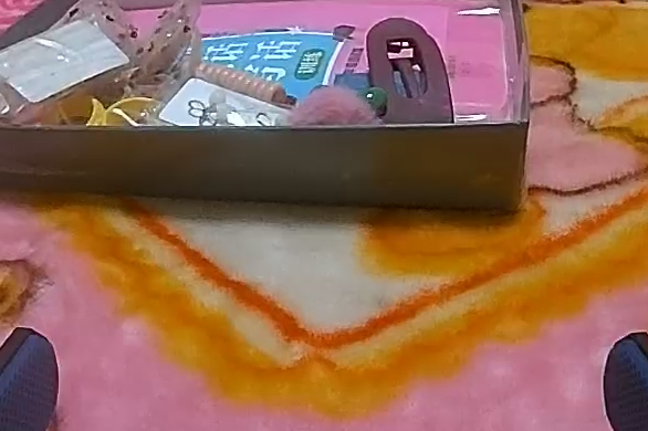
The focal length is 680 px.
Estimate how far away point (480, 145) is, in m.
0.248
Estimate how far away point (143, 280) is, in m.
0.246
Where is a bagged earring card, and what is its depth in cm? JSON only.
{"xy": [129, 66], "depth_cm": 34.9}
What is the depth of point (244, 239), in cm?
26.4
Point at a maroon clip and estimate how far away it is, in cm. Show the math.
Location: (406, 66)
Opposite edges: (368, 77), (445, 67)
Apparent span = √((445 - 368)² + (77 - 67)²) = 78 px
Physical span ≈ 3.4 cm
Distance from the camera = focal length × physical span / apparent span = 680 × 3.4 / 78 = 29.6 cm
